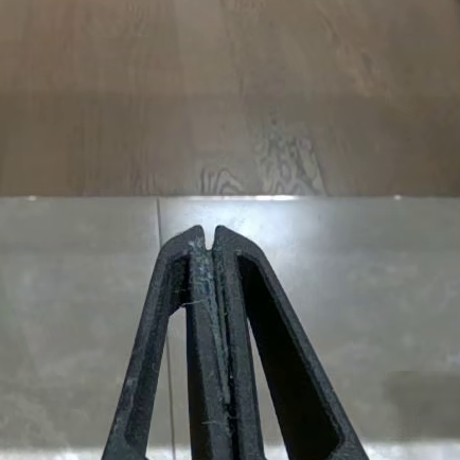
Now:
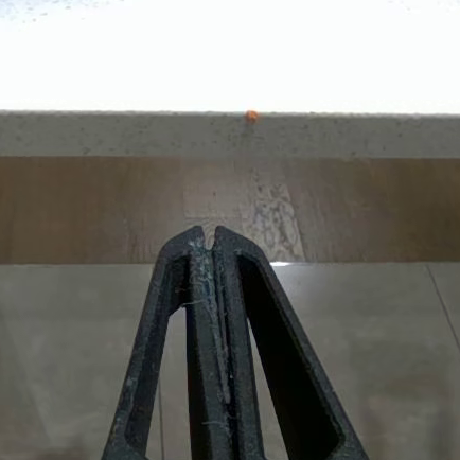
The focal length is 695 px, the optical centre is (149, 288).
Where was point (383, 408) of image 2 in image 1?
[418, 347]
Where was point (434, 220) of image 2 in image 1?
out of view
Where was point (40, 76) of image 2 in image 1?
out of view
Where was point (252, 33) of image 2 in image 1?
out of view
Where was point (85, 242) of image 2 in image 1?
[83, 174]
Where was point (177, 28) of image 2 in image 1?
out of view
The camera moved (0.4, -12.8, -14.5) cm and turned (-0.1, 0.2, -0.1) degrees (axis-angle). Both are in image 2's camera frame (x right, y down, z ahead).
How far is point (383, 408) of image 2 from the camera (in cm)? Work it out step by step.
Match in image 1: (418, 347)
Lens distortion: small
Corrected for the turn = (418, 347) rotated by (0.1, -0.2, 0.1) degrees = (415, 346)
Disparity in y = 346 − 408 = -62 px
Pixels from centre = 346 − 288 = 58 px
Depth = (focal length × move down − pixels from centre × move ahead) ÷ disparity = (695 × (-12.8) − 58 × (-14.5)) ÷ (-62) = (-8896 − (-841)) ÷ (-62) = -8055 ÷ (-62) = 129.9 cm
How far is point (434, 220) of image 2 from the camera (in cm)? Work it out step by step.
Match in image 1: out of view, so can't triangulate
Estimated depth ≈ 163.1 cm
